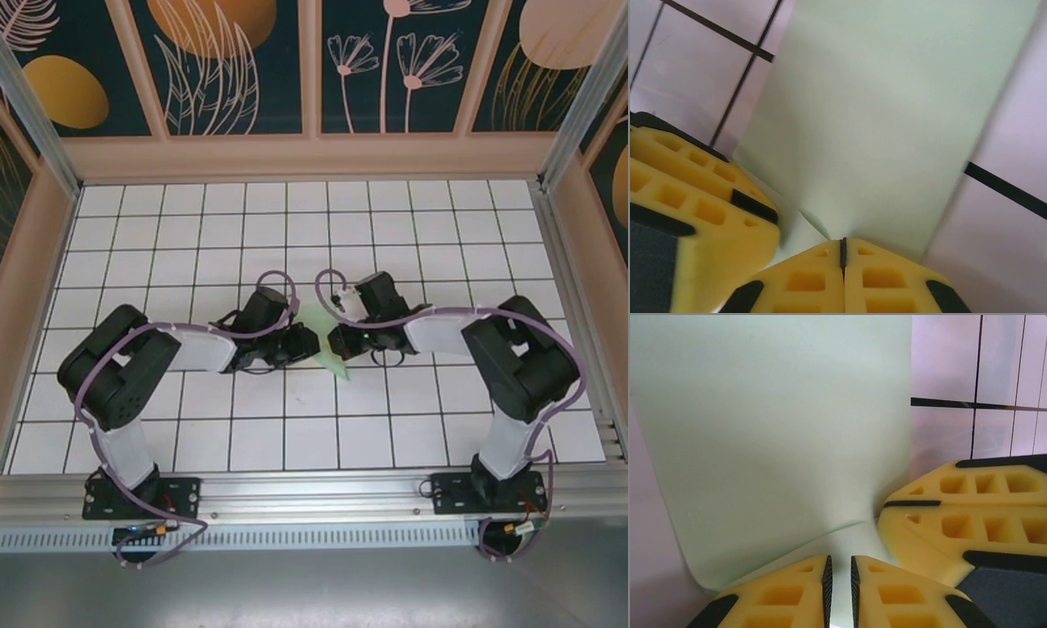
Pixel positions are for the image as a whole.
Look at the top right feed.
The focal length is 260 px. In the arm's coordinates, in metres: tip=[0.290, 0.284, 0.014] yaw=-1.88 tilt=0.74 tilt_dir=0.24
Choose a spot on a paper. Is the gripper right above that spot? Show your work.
Paper: pixel (890, 117)
Going straight down, the gripper lands at: (849, 251)
Gap right in the image ≈ 0.019 m
Gap up in the image ≈ 0.049 m
Image right, in the arm's axes = (cos(yaw), sin(yaw)) = (cos(-1.88), sin(-1.88)) = (-0.304, -0.953)
Image up, in the arm's axes = (-sin(yaw), cos(yaw)) = (0.953, -0.304)
Move = gap right × image right + gap up × image up = 0.019 × (-0.304, -0.953) + 0.049 × (0.953, -0.304) = (0.041, -0.033) m
Goal = tip + move = (0.290, 0.284) + (0.041, -0.033) = (0.331, 0.251) m
Distance to move = √(0.041² + (-0.033)²) = 0.053 m
Lined up (within 0.02 m)? 0.053 ≥ 0.02, so no
